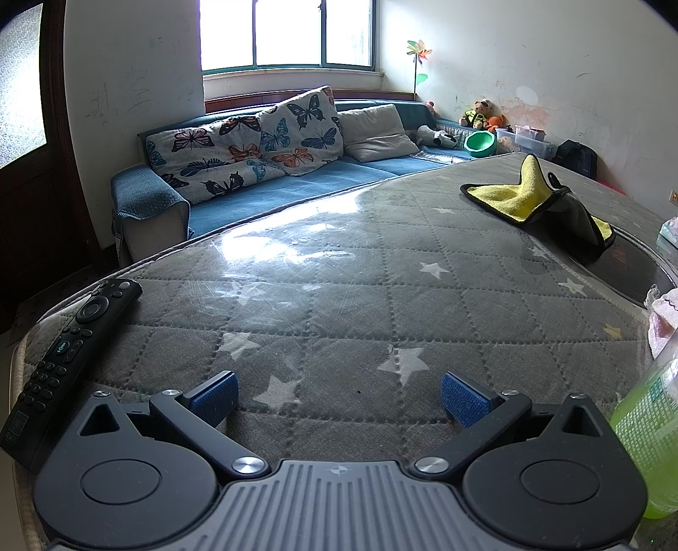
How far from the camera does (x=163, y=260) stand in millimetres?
273

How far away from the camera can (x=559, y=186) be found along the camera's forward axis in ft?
1.06

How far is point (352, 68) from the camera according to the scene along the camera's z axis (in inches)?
101.61

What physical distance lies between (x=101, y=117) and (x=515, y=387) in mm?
1843

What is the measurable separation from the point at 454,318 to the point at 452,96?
2.92 m

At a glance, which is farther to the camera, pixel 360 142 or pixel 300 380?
pixel 360 142

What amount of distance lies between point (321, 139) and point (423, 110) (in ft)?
4.14

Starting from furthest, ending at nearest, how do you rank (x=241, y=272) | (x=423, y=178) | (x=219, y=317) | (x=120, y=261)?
(x=120, y=261), (x=423, y=178), (x=241, y=272), (x=219, y=317)

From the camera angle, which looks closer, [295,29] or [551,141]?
[551,141]

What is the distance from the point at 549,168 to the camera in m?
0.68

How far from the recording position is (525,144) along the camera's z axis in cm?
179.9

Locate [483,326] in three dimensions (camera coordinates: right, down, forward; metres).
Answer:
(0.101, 0.021, 0.207)

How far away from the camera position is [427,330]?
204 mm

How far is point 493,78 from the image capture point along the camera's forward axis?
1.94 metres

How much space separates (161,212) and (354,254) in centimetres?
79.2

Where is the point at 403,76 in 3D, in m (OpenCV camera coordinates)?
(0.628, -2.190, 2.543)

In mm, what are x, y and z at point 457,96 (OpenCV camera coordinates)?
(1046, -1782, 2266)

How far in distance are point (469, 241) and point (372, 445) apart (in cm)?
24.4

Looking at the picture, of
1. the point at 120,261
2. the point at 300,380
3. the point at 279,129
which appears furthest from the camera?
the point at 279,129

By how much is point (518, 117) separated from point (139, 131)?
266.7 cm

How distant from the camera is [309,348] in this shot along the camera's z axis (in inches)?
7.56

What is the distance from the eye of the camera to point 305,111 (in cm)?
159.9
